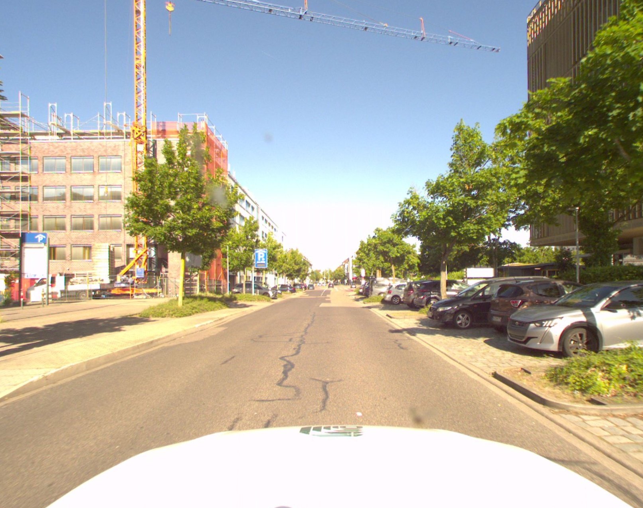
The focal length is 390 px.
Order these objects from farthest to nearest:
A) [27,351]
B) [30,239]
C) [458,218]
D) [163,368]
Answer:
[30,239] > [458,218] > [27,351] > [163,368]

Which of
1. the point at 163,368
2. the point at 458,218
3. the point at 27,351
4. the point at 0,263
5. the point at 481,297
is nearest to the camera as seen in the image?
the point at 163,368

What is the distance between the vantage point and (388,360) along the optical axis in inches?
289

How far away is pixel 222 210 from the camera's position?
701 inches

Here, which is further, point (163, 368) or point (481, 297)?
point (481, 297)

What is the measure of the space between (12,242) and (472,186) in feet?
155

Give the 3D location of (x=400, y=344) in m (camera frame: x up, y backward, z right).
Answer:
(-2.21, -9.33, 1.95)

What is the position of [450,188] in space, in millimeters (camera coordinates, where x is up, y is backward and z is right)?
(2554, -15761, 5232)

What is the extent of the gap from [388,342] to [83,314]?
1438cm

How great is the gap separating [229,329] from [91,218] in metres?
36.8

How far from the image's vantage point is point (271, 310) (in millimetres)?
21753

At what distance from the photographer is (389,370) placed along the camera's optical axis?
6.48m

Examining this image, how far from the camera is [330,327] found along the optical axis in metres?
12.9

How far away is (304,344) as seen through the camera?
31.1 feet

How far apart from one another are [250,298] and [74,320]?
1688 cm

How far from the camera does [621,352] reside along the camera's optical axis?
530cm

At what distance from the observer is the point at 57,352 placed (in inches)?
317

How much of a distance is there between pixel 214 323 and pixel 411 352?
30.4 ft

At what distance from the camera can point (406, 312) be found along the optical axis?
61.4ft

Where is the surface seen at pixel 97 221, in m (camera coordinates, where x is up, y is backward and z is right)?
(3.29, -41.81, -23.86)

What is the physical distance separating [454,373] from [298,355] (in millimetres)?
3144

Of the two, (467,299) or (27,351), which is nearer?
(27,351)

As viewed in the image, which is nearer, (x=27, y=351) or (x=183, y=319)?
(x=27, y=351)
